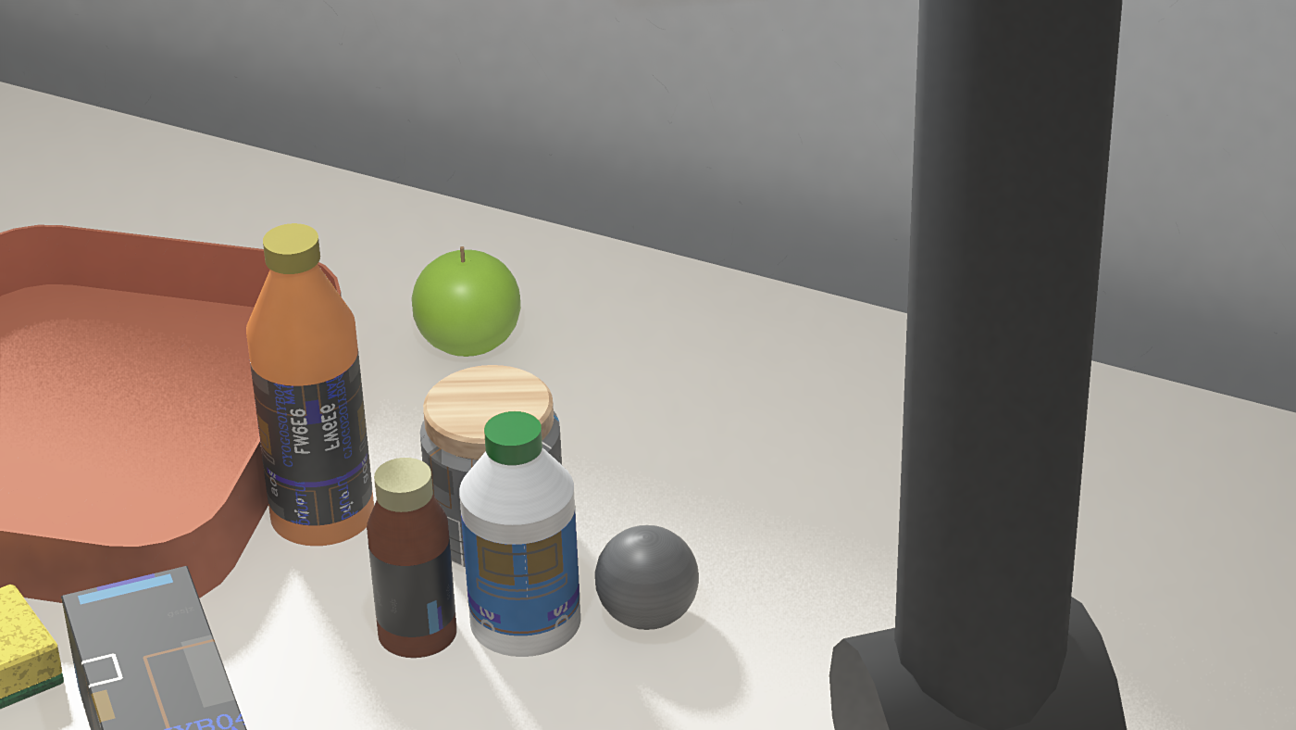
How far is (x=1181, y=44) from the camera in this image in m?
1.777

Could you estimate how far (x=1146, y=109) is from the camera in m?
1.812

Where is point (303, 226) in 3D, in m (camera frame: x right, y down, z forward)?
(-0.187, -0.075, 1.646)

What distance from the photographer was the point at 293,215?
2.003 meters

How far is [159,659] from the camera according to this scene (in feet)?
5.088

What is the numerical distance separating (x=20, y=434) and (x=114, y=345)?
10.0 centimetres

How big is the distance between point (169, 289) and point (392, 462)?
370 mm

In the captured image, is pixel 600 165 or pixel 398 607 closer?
pixel 398 607

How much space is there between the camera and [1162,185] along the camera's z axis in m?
1.837

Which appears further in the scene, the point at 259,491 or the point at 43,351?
the point at 43,351

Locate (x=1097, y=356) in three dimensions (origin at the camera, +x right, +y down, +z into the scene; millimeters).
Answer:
(286, -6, 1930)

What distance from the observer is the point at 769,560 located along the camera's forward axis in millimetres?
1703

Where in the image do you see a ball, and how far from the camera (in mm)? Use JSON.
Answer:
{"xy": [646, 577], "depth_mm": 1622}

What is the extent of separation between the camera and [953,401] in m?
1.289

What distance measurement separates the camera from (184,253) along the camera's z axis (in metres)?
1.901

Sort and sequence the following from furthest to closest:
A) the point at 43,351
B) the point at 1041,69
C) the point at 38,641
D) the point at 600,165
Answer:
the point at 600,165, the point at 43,351, the point at 38,641, the point at 1041,69

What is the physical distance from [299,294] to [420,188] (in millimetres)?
487

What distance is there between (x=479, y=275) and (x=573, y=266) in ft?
0.405
